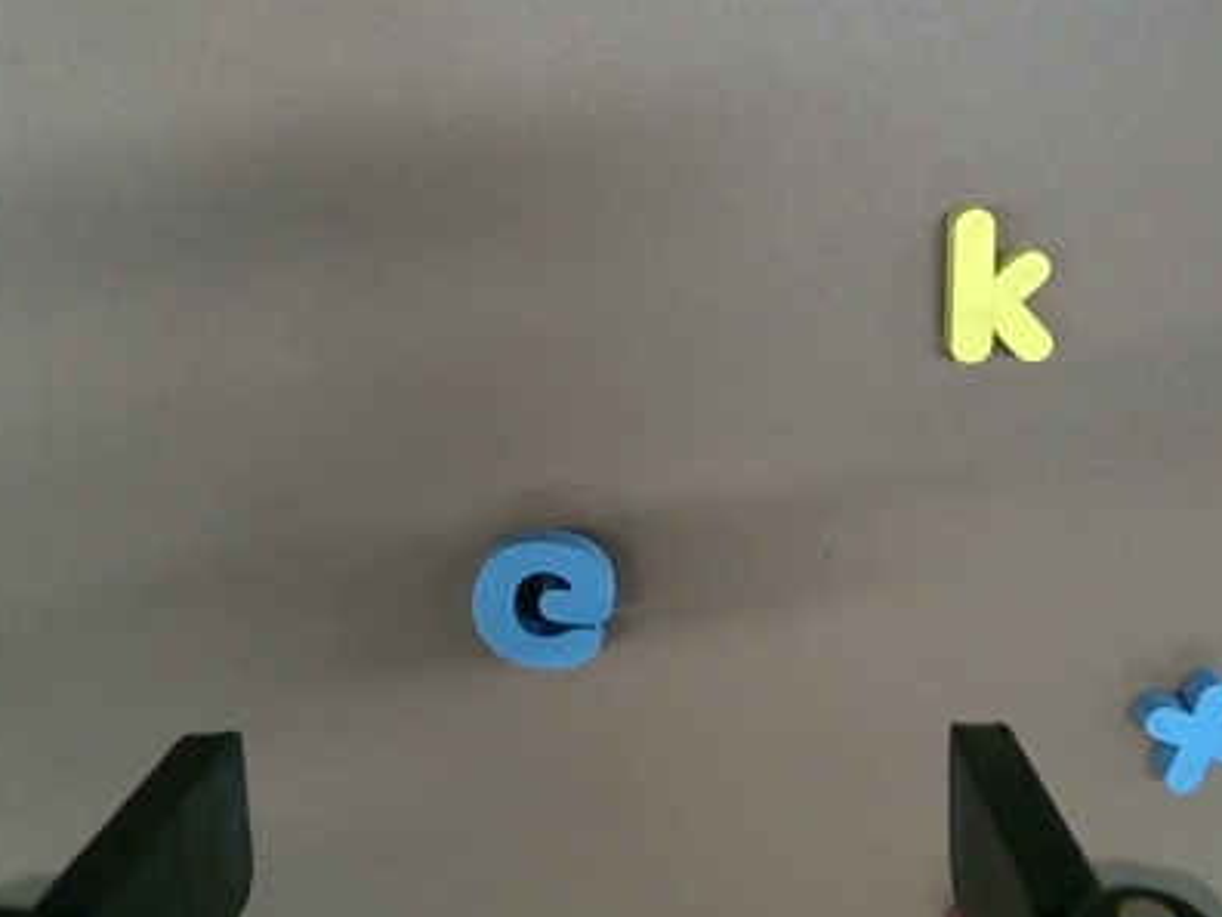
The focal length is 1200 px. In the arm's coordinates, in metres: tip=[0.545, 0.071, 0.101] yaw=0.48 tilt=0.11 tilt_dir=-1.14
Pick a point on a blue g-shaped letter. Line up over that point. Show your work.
Blue g-shaped letter: at (541, 603)
Going straight down, the gripper lands at: (625, 476)
Offset right in the image: about -0.019 m
Offset up in the image: about -0.026 m
Image right, in the arm's axes = (cos(yaw), sin(yaw)) = (cos(0.48), sin(0.48)) = (0.887, 0.462)
Image up, in the arm's axes = (-sin(yaw), cos(yaw)) = (-0.462, 0.887)
Move = offset right * image right + offset up * image up = -0.019 * (0.887, 0.462) + (-0.026) * (-0.462, 0.887) = (-0.005, -0.032) m
Target = tip + move = (0.545, 0.071) + (-0.005, -0.032) = (0.540, 0.039) m
Length of the move = sqrt((-0.005)^2 + (-0.032)^2) = 0.032 m
Lined up before the move (within 0.02 m)? 0.032 >= 0.02, so no
